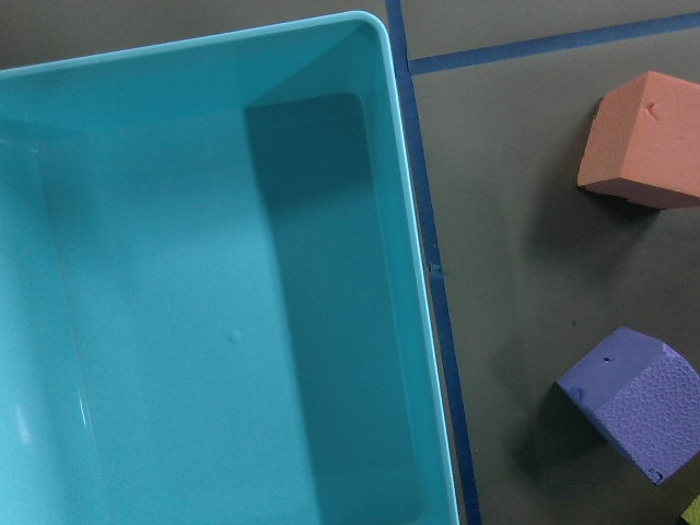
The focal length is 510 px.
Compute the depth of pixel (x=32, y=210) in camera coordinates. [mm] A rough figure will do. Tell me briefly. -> Around 332 mm.
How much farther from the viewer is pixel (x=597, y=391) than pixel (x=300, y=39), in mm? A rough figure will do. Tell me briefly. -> by 69 mm
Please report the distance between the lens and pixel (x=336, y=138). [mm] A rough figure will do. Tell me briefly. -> I'd say 339 mm.
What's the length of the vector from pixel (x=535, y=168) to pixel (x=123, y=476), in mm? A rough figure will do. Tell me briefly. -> I get 356 mm.
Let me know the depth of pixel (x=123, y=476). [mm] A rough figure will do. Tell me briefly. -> Maybe 358 mm.
